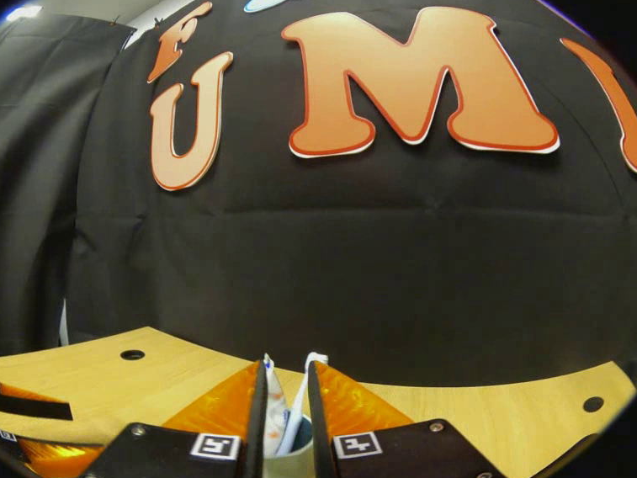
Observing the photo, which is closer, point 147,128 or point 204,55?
point 204,55

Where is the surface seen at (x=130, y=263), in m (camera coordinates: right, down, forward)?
(-0.480, 0.070, 0.570)

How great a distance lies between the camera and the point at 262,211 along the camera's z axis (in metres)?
0.390

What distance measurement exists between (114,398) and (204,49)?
78.6 centimetres

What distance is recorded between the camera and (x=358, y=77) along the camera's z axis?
11.83 inches

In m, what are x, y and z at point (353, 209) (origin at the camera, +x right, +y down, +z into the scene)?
(0.045, -0.041, 0.334)

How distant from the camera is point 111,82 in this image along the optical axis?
528 millimetres

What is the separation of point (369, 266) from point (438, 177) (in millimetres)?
150

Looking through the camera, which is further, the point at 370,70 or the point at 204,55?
the point at 204,55

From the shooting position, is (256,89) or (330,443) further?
(256,89)

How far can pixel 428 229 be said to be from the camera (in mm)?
298

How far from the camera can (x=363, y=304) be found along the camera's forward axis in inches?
13.52

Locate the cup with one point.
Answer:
(285, 463)

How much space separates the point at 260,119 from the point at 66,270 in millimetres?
724

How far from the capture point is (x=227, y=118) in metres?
0.400

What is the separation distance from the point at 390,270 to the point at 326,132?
0.712ft

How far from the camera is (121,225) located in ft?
1.825

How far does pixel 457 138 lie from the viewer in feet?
0.867
